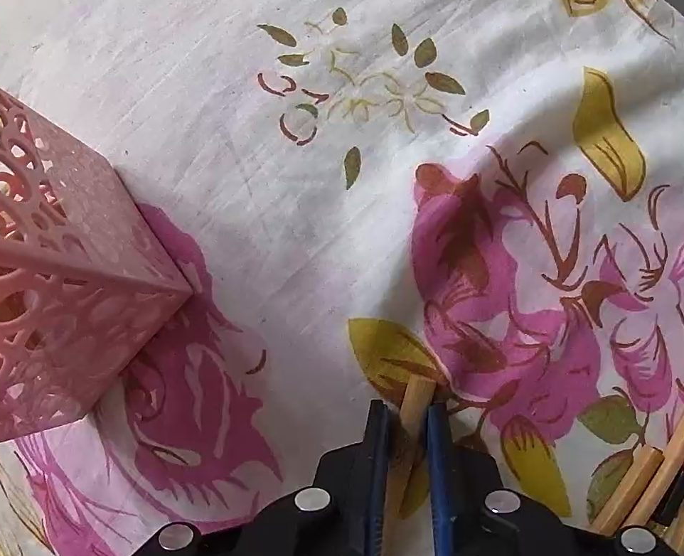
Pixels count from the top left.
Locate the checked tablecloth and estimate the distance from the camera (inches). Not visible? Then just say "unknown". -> unknown
What's the distance from my viewpoint to the point at (525, 109)? -> 4.9 inches or so.
Give a pixel on a cream tablecloth, and its distance along the optical axis in inches. Not visible? Then just say "unknown". -> (184, 25), 5.9 inches
